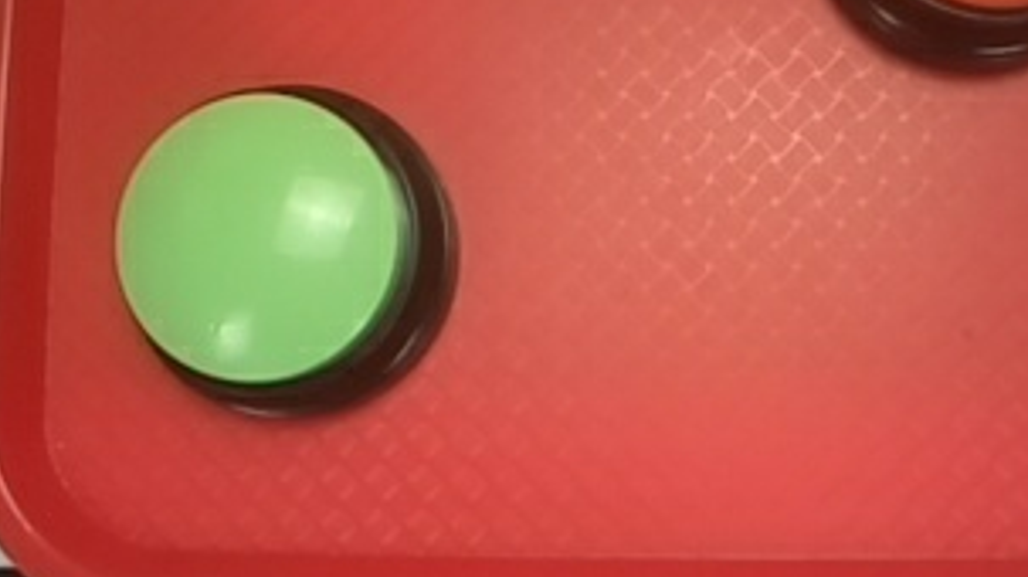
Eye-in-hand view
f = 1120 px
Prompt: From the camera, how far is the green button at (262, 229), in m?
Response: 0.259

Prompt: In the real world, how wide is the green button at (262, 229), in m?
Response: 0.068

